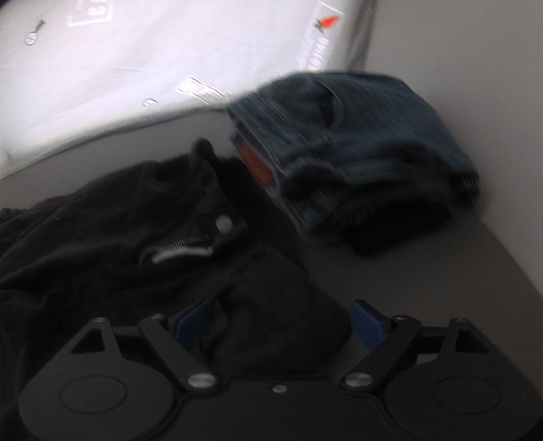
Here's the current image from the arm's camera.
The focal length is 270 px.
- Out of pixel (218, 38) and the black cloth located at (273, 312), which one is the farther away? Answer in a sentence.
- Pixel (218, 38) is the farther one.
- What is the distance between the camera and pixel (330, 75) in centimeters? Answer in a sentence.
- That's 30 centimetres.
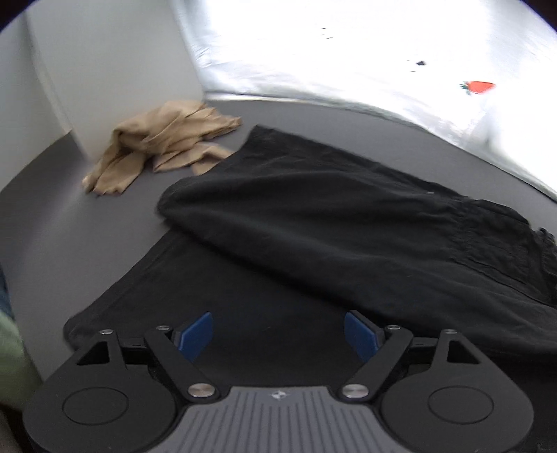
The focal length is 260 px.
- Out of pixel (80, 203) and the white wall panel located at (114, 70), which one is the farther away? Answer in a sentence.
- The white wall panel located at (114, 70) is the farther one.
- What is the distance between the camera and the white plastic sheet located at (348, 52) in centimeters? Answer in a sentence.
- That's 42 centimetres.
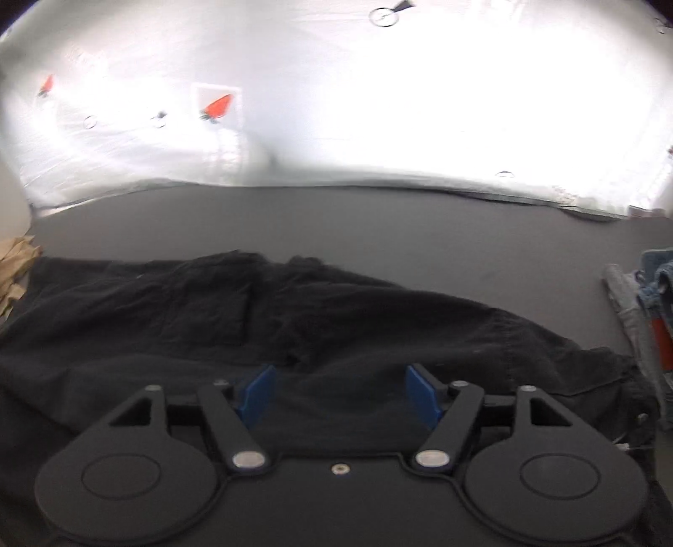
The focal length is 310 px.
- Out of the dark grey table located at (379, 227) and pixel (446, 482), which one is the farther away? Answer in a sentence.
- The dark grey table located at (379, 227) is the farther one.
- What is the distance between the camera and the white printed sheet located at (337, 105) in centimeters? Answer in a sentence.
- That's 38 centimetres.
